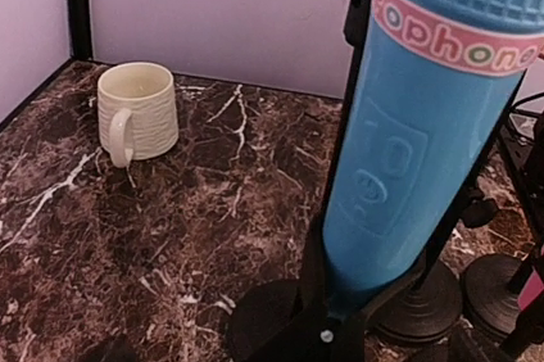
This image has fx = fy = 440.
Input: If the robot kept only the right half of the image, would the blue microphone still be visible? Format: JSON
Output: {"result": "yes"}
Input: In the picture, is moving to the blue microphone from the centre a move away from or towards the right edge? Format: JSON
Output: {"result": "towards"}
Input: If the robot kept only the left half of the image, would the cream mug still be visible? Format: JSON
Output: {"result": "yes"}
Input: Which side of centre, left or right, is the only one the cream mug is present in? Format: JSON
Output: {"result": "left"}
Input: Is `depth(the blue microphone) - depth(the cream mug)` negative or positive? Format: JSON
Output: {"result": "negative"}
